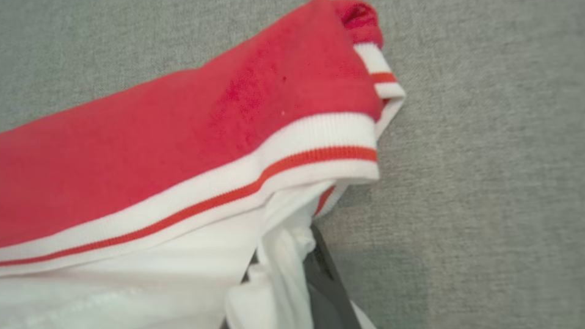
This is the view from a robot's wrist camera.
Find the distance between point (392, 16) and the camera. Round it. Say it as you would aloud.
Answer:
thirteen centimetres
Find the distance between point (193, 2) and the camera. Round it. Say it as you would aloud.
Answer:
fourteen centimetres
Find the distance between point (424, 16) and the camera. Round it. Say it as you would aloud.
Answer:
twelve centimetres
